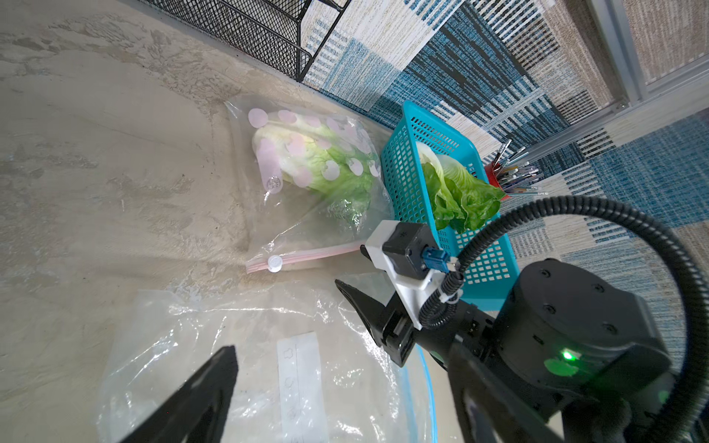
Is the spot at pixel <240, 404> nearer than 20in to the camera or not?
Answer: yes
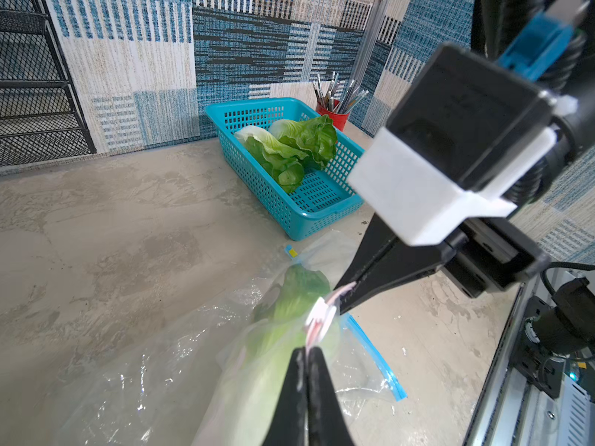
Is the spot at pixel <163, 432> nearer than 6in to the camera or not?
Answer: no
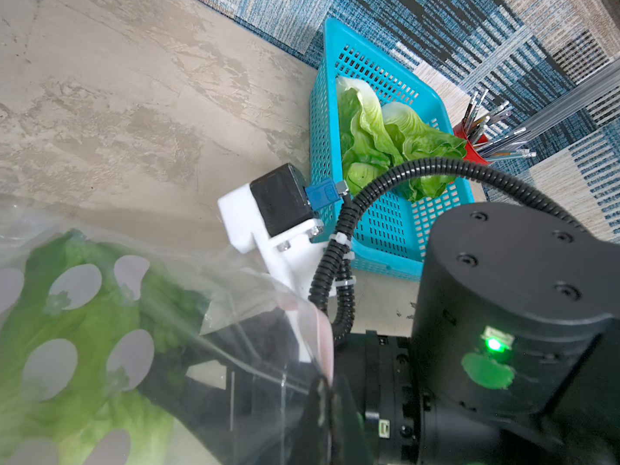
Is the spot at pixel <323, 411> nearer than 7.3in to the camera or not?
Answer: yes
